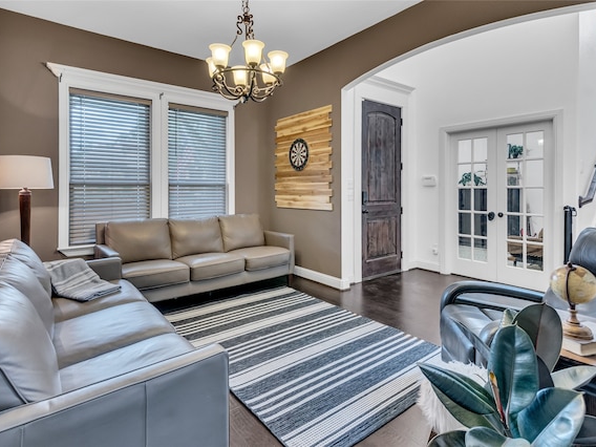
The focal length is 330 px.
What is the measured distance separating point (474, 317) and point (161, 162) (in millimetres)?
3793

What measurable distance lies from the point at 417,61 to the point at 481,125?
1455 millimetres

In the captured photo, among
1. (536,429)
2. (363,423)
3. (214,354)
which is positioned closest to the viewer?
(536,429)

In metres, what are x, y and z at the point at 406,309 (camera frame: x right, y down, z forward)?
(1.14, 0.90, 3.55)

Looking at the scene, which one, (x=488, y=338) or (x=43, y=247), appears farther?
(x=43, y=247)

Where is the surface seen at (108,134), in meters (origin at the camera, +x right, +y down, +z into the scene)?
(-2.24, -1.04, 3.83)

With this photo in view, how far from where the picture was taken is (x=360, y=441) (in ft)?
5.42

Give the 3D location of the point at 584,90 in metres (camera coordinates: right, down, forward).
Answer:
(3.07, -1.42, 3.68)

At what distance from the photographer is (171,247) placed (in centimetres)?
388

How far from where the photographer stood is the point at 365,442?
5.41 feet

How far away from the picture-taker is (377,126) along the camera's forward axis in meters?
4.83

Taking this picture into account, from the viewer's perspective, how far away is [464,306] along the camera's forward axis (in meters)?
2.04

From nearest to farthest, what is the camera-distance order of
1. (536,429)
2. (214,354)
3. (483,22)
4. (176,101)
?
1. (536,429)
2. (214,354)
3. (483,22)
4. (176,101)

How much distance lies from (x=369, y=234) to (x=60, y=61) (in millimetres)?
4259

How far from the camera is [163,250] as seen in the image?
12.3ft

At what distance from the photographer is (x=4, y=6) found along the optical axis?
3.17 metres

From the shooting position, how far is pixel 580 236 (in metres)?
2.17

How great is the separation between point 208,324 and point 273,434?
60.6 inches

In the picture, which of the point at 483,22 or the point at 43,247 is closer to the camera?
the point at 483,22

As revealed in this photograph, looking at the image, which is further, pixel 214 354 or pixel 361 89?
pixel 361 89

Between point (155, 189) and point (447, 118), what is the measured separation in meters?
4.16

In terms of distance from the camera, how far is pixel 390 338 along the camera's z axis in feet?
9.18

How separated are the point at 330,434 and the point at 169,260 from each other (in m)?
2.63
